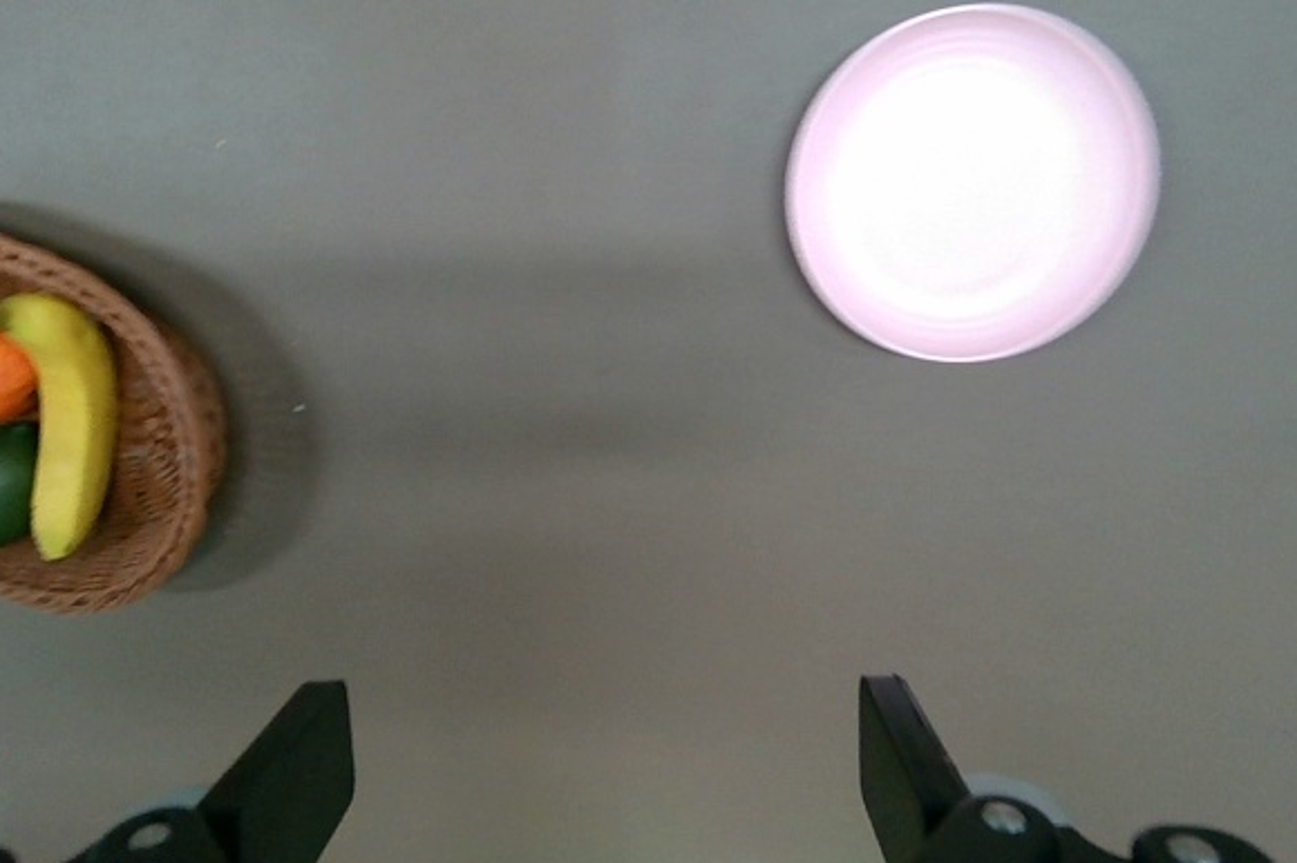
Measured across, the pink plate at x=973, y=173 comes to 0.201 meters.
From the lens, the banana at x=68, y=352 is about 0.535 meters away.
